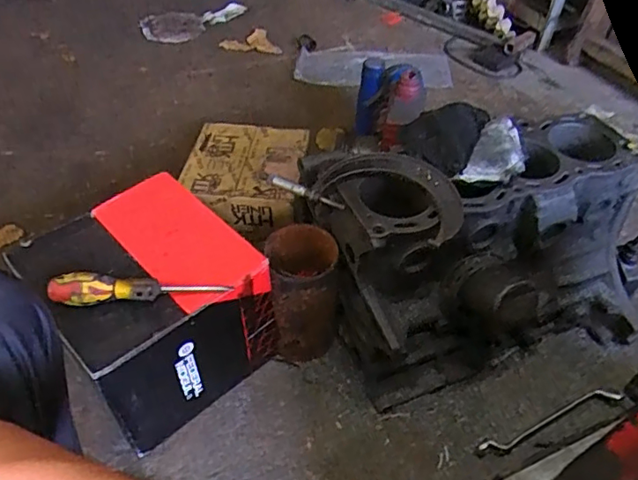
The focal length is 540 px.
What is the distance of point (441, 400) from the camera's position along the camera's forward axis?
2.458 ft

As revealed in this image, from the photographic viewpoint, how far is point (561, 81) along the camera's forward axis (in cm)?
131.8

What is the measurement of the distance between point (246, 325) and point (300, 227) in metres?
0.143

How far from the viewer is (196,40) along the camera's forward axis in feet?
4.866

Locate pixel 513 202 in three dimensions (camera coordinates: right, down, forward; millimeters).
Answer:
(230, -44, 650)

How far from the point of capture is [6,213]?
1033 millimetres

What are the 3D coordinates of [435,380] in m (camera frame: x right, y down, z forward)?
(0.163, 0.196, 0.758)

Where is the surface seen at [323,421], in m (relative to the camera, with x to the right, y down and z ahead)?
(0.006, 0.244, 0.726)

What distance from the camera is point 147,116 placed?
1209mm

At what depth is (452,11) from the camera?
1.448 metres

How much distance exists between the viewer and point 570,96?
1.231 m

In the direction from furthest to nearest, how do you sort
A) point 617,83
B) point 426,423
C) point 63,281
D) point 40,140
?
point 617,83 > point 40,140 > point 426,423 > point 63,281

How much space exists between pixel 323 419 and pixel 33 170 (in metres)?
0.807

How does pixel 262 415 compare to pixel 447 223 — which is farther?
pixel 262 415

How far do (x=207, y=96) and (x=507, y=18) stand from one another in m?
0.776

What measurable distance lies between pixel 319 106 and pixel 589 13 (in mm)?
665

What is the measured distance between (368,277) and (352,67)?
0.805 meters

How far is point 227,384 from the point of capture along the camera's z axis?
0.738 meters

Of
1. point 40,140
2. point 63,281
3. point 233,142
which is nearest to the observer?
point 63,281

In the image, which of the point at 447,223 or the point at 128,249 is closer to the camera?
the point at 447,223

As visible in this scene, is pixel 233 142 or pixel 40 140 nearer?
pixel 233 142

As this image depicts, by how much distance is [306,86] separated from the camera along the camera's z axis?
130.3cm

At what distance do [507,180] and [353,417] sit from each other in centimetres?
36.5
